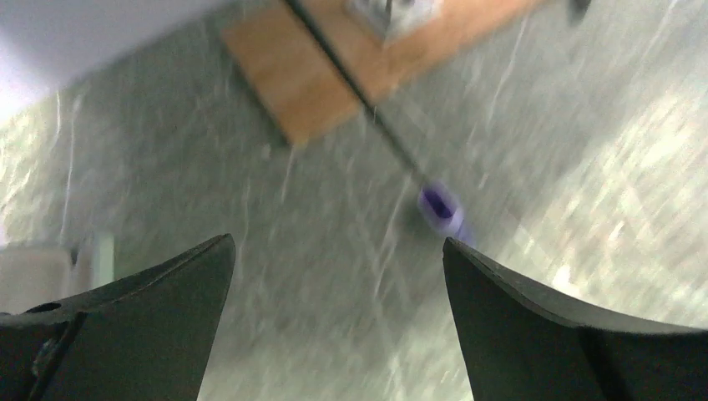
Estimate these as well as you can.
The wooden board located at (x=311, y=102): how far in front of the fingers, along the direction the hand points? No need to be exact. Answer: The fingertips would draw even with the wooden board located at (x=311, y=102) after a forward move of 30 centimeters.
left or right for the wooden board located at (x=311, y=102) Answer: To grasp the wooden board located at (x=311, y=102), the jaws have to slide left.
